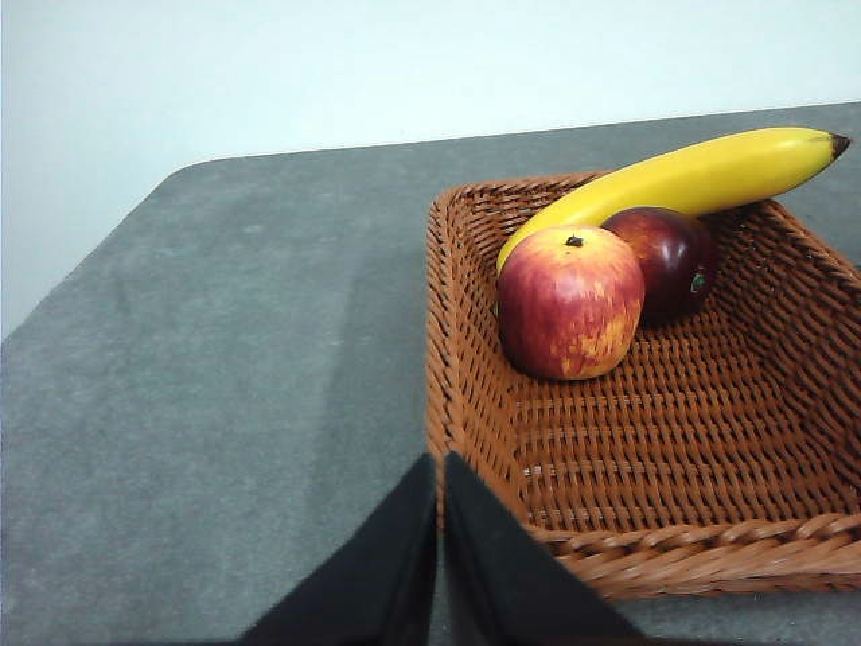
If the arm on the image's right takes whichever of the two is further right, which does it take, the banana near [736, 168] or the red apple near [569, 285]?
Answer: The banana
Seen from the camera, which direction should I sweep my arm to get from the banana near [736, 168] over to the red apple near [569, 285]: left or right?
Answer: Left
